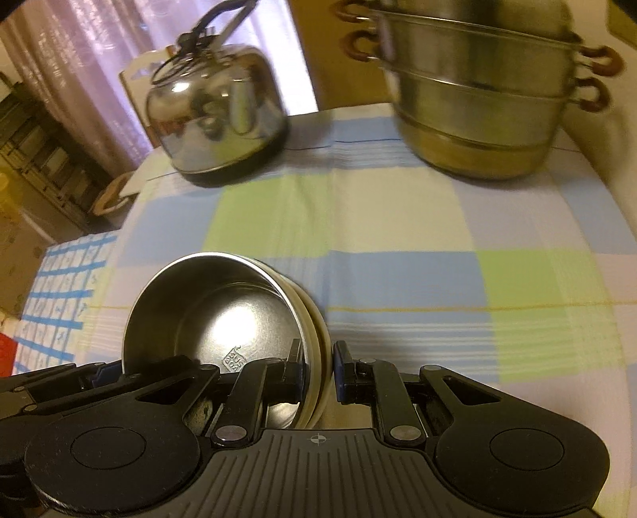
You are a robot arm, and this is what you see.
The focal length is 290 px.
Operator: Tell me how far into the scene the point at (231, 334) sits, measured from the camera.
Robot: Roughly 0.165 meters.
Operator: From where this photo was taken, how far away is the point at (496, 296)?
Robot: Roughly 0.263 meters.
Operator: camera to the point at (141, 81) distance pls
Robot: Roughly 1.061 meters.
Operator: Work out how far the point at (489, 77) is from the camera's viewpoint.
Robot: Roughly 0.214 meters.
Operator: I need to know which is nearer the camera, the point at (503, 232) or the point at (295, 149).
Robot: The point at (503, 232).
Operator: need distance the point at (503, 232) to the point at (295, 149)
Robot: Roughly 0.343 meters.
